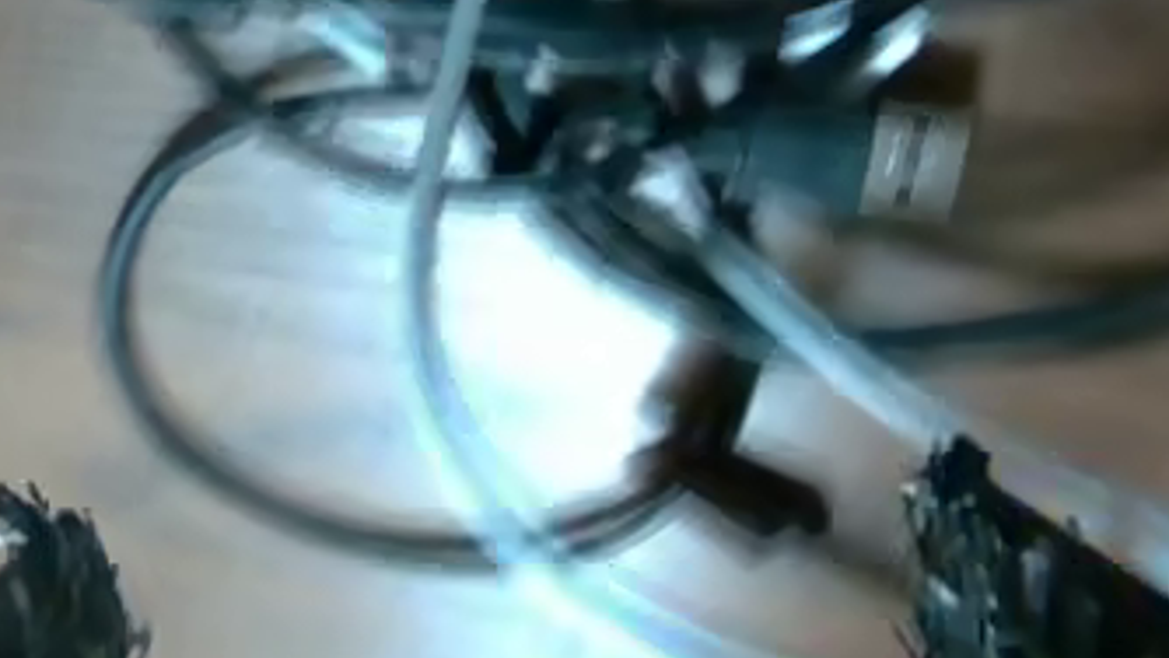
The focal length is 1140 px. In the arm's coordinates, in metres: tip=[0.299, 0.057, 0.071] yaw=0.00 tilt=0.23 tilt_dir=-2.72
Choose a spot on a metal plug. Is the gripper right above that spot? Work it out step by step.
Metal plug: at (880, 159)
Where the gripper would land: (595, 185)
Offset right in the image: about 0.037 m
Offset up in the image: about 0.006 m
Image right, in the arm's axes = (cos(yaw), sin(yaw)) = (cos(0.00), sin(0.00)) = (1.000, 0.000)
Image up, in the arm's axes = (-sin(yaw), cos(yaw)) = (0.000, 1.000)
Move = offset right * image right + offset up * image up = 0.037 * (1.000, 0.000) + 0.006 * (0.000, 1.000) = (0.037, 0.006) m
Target = tip + move = (0.299, 0.057) + (0.037, 0.006) = (0.336, 0.063) m
Length of the move = sqrt(0.037^2 + 0.006^2) = 0.037 m
Lined up (within 0.02 m)? 0.037 >= 0.02, so no
